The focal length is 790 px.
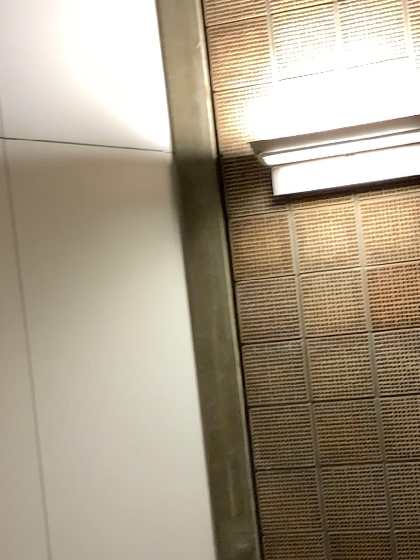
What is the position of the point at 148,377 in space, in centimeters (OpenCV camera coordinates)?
(-23, 37, 298)

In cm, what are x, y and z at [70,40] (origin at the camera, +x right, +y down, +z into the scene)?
(-50, -86, 292)

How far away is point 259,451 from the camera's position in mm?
3085

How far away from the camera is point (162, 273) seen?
10.1 ft

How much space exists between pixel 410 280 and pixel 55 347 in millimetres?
1324

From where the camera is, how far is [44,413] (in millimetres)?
2698

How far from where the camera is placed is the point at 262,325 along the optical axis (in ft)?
10.1

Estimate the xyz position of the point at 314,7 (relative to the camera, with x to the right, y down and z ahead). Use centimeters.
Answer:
(40, -104, 306)

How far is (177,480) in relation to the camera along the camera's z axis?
3.02 meters

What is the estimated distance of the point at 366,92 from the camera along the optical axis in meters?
3.00

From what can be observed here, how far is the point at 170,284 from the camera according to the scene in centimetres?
308

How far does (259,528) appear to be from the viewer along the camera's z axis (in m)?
3.08

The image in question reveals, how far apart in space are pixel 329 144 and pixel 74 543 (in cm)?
169

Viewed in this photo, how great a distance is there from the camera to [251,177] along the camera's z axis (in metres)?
3.11

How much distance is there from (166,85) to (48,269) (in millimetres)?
916

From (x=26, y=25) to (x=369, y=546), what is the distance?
2.28 m
